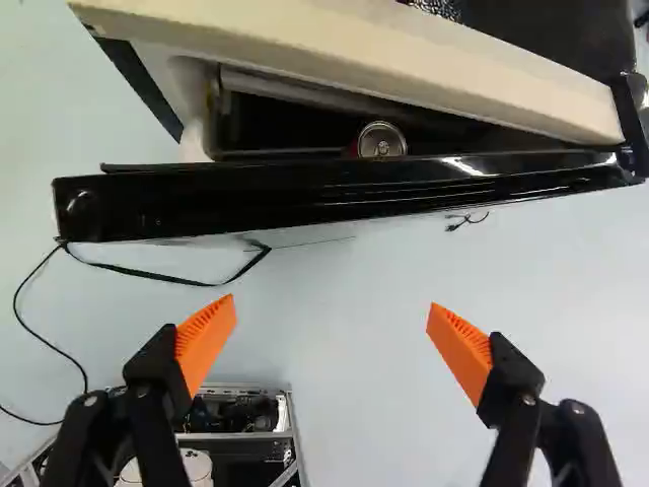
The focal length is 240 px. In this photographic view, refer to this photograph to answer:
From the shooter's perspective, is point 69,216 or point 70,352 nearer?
point 69,216

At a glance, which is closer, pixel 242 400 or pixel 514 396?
pixel 514 396

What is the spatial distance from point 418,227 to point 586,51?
89.1 centimetres

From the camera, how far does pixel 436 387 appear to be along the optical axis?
3.724ft

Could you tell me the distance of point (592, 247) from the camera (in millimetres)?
1382

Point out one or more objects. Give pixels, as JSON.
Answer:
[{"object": "fridge door", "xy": [336, 200]}, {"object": "can", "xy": [383, 140]}]

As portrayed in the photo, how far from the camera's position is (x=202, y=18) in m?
0.143

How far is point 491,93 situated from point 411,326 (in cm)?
104.0

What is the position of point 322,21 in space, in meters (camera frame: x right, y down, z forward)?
(-0.006, -0.154, 0.158)

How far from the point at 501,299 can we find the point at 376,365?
732mm

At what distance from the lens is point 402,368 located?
1.085 metres

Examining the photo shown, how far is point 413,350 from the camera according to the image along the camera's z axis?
109.9cm

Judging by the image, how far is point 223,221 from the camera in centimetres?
14.3

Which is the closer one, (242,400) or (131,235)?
(131,235)

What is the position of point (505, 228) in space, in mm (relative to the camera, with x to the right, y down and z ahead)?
(877, -128, 1223)

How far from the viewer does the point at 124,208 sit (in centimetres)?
12.7

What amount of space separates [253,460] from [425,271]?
91.1cm

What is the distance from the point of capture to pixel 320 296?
965 millimetres
